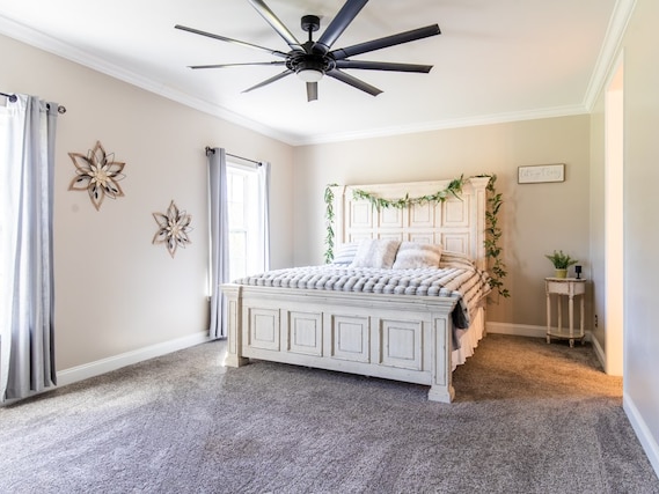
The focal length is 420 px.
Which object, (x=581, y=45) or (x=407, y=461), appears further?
(x=581, y=45)

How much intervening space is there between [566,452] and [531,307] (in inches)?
114

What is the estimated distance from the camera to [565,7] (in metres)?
2.63

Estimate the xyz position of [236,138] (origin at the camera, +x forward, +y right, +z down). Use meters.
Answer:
(5.02, -1.11, -1.31)

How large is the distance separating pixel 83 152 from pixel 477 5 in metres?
3.06

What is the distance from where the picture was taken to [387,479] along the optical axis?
1.94 m

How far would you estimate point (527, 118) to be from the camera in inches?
189

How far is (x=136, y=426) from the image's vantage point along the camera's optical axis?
2490mm

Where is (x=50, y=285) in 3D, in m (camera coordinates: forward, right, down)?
(2.99, -2.00, 0.27)

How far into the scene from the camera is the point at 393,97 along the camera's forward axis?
429 cm

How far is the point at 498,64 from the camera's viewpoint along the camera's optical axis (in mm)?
3486

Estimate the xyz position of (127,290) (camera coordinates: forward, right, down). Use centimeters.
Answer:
(370, -179, 39)

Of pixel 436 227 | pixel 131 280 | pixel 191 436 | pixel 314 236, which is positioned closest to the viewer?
pixel 191 436

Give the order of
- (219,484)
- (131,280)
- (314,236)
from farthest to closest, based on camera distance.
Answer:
1. (314,236)
2. (131,280)
3. (219,484)

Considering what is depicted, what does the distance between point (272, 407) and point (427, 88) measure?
318 centimetres

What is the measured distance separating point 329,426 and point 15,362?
2.18 m

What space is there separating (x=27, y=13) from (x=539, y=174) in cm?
484

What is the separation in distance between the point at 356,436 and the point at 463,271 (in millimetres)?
2293

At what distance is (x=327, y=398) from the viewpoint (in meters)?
2.92

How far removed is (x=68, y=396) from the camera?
2.96 m

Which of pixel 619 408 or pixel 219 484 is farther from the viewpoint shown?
pixel 619 408

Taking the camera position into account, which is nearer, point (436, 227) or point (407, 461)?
point (407, 461)

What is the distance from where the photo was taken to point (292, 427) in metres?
2.47
